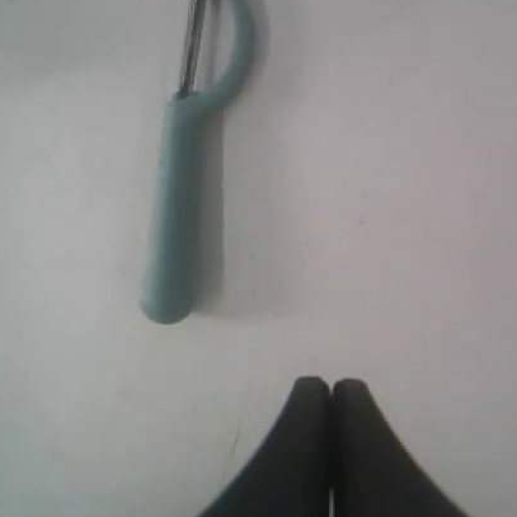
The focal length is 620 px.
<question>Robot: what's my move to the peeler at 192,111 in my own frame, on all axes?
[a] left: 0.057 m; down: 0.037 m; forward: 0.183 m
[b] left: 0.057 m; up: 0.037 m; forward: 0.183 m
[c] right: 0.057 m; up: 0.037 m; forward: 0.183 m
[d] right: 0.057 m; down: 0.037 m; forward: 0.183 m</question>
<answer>b</answer>
